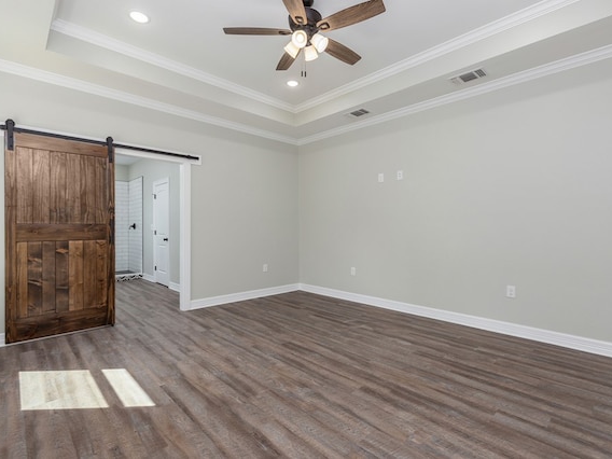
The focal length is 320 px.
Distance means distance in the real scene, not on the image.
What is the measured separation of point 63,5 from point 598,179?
201 inches

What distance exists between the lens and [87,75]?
11.4 feet

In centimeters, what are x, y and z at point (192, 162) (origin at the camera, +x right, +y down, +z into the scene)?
(-165, -98, 463)

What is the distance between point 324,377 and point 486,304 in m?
2.29

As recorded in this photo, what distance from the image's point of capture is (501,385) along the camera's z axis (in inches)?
93.6

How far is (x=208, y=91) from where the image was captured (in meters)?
4.11

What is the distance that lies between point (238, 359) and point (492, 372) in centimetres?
221

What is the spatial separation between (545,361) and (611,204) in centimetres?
160

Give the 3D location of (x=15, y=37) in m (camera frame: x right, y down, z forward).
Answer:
(-2.55, -1.69, 2.84)

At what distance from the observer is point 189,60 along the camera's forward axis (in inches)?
145

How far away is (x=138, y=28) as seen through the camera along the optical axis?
3.08 meters

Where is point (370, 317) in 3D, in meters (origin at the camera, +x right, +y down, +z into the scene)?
(0.86, 1.18, 4.20)

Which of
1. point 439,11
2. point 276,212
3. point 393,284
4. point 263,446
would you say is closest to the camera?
point 263,446

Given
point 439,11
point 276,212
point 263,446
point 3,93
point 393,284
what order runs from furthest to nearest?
1. point 276,212
2. point 393,284
3. point 3,93
4. point 439,11
5. point 263,446

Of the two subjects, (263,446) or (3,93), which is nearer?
(263,446)

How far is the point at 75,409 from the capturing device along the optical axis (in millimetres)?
2125

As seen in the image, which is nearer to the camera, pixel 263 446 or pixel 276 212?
pixel 263 446

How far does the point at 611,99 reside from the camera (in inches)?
113

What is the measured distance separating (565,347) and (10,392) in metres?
4.78

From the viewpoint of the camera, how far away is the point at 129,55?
3.44 metres

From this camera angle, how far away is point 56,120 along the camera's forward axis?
11.7 ft

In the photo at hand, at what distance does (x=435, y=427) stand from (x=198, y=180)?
164 inches
